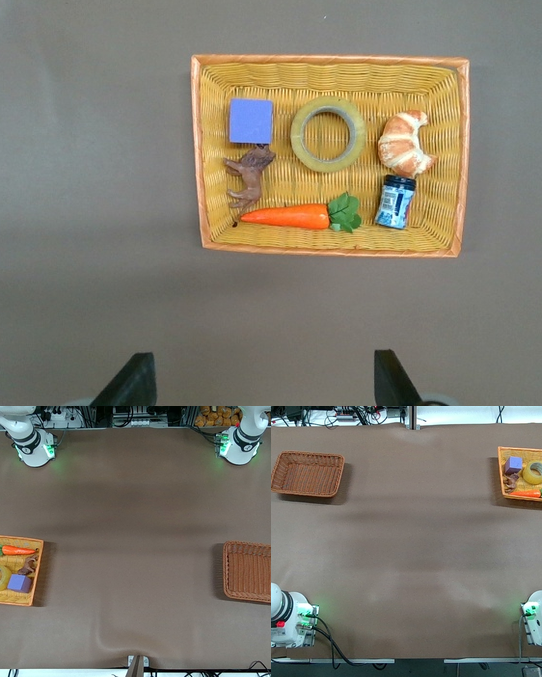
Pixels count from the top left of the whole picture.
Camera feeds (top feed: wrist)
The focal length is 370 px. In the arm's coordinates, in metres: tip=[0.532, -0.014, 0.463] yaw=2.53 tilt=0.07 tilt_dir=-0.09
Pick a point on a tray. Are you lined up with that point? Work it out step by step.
Tray: pixel (204, 151)
Where the gripper would land: (298, 218)
Error right in the picture ≈ -0.137 m
Error up in the picture ≈ 0.103 m
Picture right, in the arm's axes = (cos(yaw), sin(yaw)) = (cos(2.53), sin(2.53)) = (-0.819, 0.574)
Picture up, in the arm's axes = (-sin(yaw), cos(yaw)) = (-0.574, -0.819)
Move = error right × picture right + error up × picture up = -0.137 × (-0.819, 0.574) + 0.103 × (-0.574, -0.819) = (0.053, -0.163) m
Target = tip + move = (0.532, -0.014) + (0.053, -0.163) = (0.585, -0.177) m
Length of the move = √(0.053² + (-0.163)²) = 0.171 m
Lined up (within 0.02 m)? 0.171 ≥ 0.02, so no
